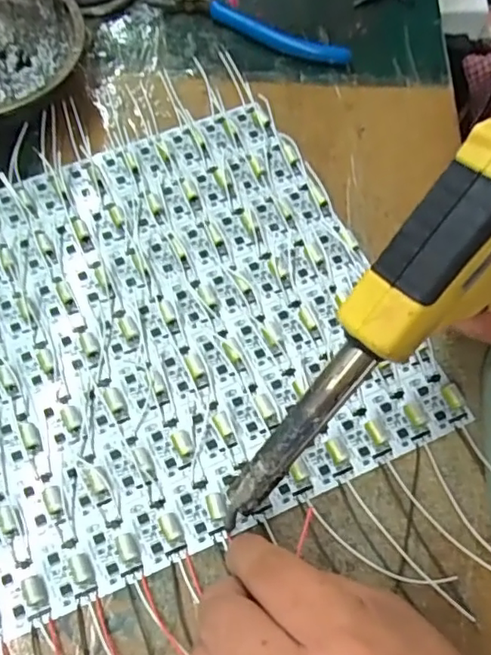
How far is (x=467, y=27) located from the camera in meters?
0.547

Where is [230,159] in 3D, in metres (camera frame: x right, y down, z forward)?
(-0.011, -0.100, 0.365)

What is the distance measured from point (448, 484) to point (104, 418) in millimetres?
175

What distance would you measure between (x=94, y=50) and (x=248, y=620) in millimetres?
384

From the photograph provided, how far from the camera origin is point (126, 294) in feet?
1.028

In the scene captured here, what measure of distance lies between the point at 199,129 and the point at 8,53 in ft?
0.453

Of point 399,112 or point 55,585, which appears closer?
point 55,585

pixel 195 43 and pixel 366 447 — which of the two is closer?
pixel 366 447

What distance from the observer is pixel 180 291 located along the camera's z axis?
0.318 metres

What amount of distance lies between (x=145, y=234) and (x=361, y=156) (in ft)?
0.481

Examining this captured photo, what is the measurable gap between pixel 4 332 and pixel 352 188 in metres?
0.222

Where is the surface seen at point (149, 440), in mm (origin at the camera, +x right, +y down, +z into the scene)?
(-49, 57, 273)

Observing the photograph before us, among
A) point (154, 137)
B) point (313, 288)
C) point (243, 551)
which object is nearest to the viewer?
point (243, 551)

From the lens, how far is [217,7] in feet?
1.412

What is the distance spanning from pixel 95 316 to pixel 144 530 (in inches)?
4.75

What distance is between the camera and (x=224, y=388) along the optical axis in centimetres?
29.0

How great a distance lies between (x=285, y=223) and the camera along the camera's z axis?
34.4 cm

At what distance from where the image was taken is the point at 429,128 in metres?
0.394

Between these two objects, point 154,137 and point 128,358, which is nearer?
point 128,358

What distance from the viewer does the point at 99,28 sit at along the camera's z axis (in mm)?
429

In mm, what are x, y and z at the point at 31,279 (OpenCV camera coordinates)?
(-121, -26, 315)

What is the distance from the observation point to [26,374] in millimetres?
284

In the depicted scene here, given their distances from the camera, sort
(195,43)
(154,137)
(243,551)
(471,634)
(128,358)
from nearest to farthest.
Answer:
1. (243,551)
2. (471,634)
3. (128,358)
4. (154,137)
5. (195,43)
